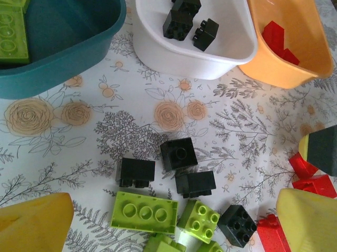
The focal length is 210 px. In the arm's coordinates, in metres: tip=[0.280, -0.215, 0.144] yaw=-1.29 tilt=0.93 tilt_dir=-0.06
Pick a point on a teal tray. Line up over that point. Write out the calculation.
Teal tray: at (64, 68)
Spot straight below the gripper: (123, 207)
Offset right in the image ~ -0.070 m
Offset up in the image ~ 0.116 m
Image right, in the arm's axes = (cos(yaw), sin(yaw)) = (cos(-1.29), sin(-1.29)) = (0.277, -0.961)
Image up, in the arm's axes = (-sin(yaw), cos(yaw)) = (0.961, 0.277)
Move = offset right * image right + offset up * image up = -0.070 * (0.277, -0.961) + 0.116 * (0.961, 0.277) = (0.092, 0.099) m
New position = tip + move = (0.280, -0.215) + (0.092, 0.099) = (0.372, -0.116) m
Length of the move = sqrt(0.092**2 + 0.099**2) = 0.135 m
Lined up to begin with (within 0.02 m)? 0.135 >= 0.02, so no
